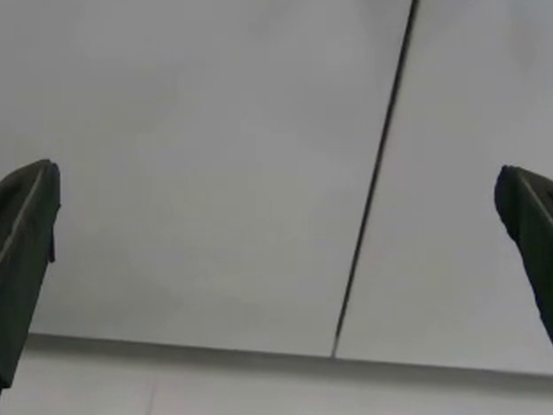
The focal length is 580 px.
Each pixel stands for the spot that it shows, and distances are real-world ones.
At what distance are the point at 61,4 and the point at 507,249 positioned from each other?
0.35 metres

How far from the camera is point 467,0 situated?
0.30 meters

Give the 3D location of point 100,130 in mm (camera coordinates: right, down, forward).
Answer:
(-119, -52, 385)

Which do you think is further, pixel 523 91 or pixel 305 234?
pixel 305 234

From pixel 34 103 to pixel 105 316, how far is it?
0.27 metres

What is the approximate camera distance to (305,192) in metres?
0.42

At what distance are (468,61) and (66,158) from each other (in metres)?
0.27

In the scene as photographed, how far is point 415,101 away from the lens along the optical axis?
35.4cm

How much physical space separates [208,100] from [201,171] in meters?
0.07

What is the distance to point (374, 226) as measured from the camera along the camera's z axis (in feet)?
1.45

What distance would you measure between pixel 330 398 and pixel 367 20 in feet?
1.42

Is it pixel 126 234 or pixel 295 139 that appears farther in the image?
pixel 126 234

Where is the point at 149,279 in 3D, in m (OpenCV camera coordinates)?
(-0.115, 0.064, 0.519)

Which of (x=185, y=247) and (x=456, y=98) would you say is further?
(x=185, y=247)

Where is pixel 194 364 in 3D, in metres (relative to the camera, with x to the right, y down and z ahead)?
(-0.092, 0.173, 0.641)

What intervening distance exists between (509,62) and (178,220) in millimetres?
258

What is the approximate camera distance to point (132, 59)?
13.31 inches

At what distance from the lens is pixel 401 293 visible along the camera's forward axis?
504 millimetres

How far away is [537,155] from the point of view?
37.9 centimetres

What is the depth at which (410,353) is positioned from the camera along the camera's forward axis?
57.6 centimetres

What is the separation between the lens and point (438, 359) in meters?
0.58
